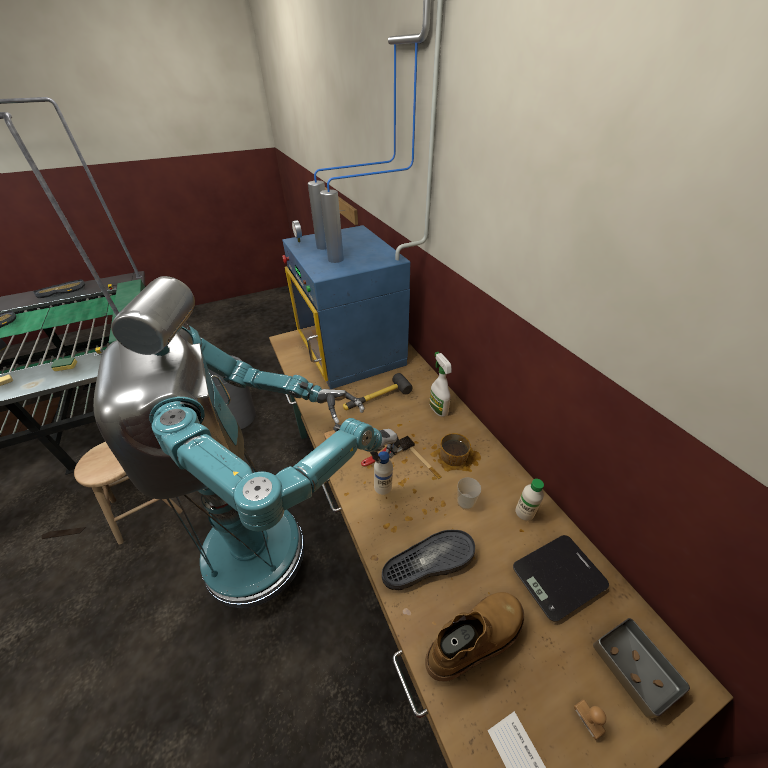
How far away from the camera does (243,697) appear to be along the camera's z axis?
151.0 cm

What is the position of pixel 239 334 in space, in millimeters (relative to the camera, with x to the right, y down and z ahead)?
(-1379, -472, 3509)

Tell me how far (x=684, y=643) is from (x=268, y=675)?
151.9 centimetres

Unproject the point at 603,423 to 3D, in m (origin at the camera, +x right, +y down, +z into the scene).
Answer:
(0.581, 0.104, 0.972)

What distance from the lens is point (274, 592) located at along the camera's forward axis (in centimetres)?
163.2

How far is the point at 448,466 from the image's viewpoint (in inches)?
53.63

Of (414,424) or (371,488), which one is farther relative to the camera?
(414,424)

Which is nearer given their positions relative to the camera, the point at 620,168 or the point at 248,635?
the point at 620,168

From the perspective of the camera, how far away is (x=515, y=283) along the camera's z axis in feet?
3.661

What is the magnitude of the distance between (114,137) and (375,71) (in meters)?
2.629

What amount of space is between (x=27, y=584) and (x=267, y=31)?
3.693 m

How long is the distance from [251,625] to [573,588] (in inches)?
56.51

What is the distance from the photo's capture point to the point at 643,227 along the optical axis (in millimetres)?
743

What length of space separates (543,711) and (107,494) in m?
2.222

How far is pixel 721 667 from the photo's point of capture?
2.863 ft

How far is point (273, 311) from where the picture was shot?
3.819 meters

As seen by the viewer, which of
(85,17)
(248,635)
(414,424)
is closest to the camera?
(414,424)

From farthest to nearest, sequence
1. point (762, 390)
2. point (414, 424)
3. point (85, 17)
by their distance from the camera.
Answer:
1. point (85, 17)
2. point (414, 424)
3. point (762, 390)

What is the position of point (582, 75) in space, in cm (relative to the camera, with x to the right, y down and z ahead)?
(41.2, -64.0, 76.2)

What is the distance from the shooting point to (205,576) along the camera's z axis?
5.301ft

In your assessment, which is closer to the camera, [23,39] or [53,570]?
[53,570]

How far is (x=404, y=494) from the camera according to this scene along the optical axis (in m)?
1.278

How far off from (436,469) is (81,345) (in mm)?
2903
